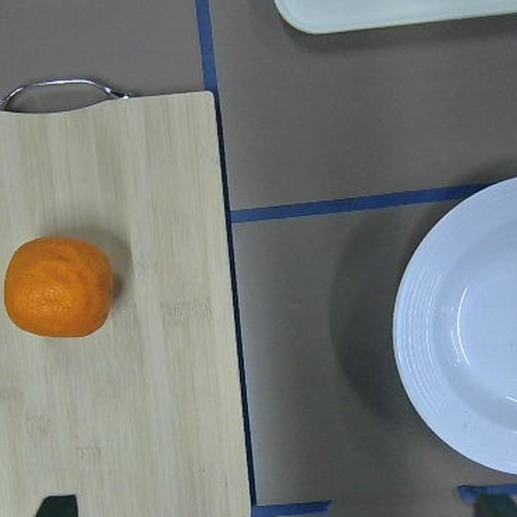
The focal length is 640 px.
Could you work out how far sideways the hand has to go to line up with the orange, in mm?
left: 121
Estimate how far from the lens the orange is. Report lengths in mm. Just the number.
434
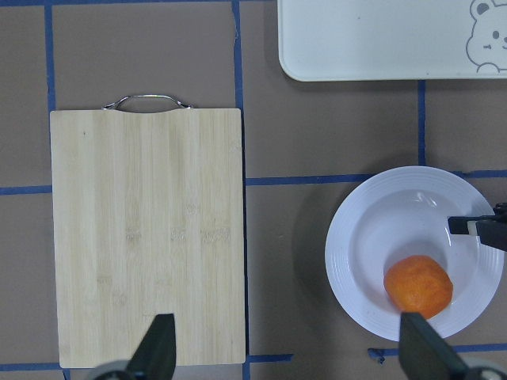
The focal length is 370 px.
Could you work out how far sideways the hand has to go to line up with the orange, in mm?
right: 180
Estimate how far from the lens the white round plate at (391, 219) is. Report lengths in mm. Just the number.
481
